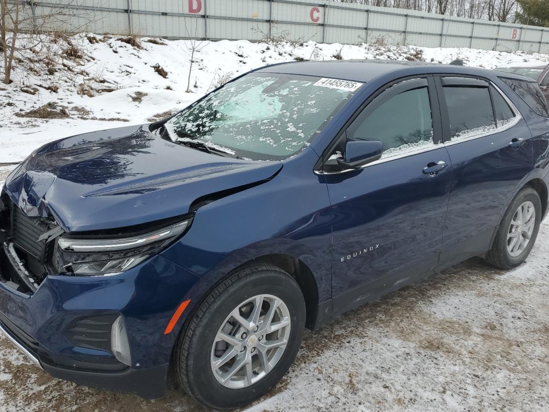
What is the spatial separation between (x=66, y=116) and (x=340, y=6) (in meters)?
18.9

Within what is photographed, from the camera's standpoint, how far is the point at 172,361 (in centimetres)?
227

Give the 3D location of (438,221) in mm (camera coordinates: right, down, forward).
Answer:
(1130, 108, 3265)

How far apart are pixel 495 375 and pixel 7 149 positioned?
321 inches

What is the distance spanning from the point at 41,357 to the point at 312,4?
25.0 meters

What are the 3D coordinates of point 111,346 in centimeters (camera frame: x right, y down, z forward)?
(-71, 61, 206)

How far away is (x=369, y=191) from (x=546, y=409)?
1.50m

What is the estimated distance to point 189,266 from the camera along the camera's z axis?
82.5 inches

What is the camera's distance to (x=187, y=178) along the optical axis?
2.34m

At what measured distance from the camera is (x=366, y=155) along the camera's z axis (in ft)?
8.63

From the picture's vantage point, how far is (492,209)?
3764 millimetres

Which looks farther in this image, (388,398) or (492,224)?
(492,224)

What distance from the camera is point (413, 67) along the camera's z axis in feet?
10.8

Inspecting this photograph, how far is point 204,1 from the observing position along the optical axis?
20.8 metres

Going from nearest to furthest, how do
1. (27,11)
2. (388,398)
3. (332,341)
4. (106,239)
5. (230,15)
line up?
(106,239) → (388,398) → (332,341) → (27,11) → (230,15)

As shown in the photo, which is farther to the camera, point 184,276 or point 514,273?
point 514,273

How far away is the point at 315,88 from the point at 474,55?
107ft

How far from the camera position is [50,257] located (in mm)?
2199

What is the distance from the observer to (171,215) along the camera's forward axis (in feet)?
6.91

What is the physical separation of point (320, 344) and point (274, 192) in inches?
47.8

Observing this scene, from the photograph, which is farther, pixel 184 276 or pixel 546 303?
pixel 546 303

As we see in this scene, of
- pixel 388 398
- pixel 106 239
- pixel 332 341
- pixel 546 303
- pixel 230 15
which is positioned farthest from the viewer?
pixel 230 15

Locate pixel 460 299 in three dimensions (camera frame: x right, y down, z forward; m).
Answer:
(1.47, 0.74, 3.74)
